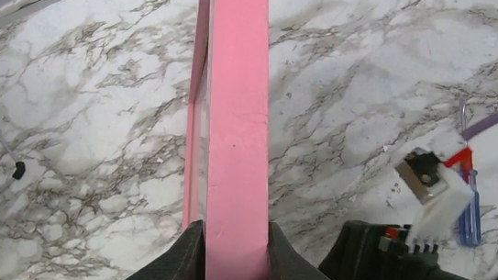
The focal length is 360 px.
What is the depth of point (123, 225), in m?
0.461
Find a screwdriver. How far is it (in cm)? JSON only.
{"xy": [469, 221], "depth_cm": 37.6}
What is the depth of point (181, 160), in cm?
46.2
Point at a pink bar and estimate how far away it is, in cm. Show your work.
Location: (237, 214)
Endpoints: (207, 179), (266, 180)
Size in pixels = sqrt((266 - 207)**2 + (180 - 179)**2) = 59 px
Real size ~ 1.9 cm
Depth = focal length * real size / size in pixels = 360 * 1.9 / 59 = 11.6 cm
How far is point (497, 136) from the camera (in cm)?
39.9
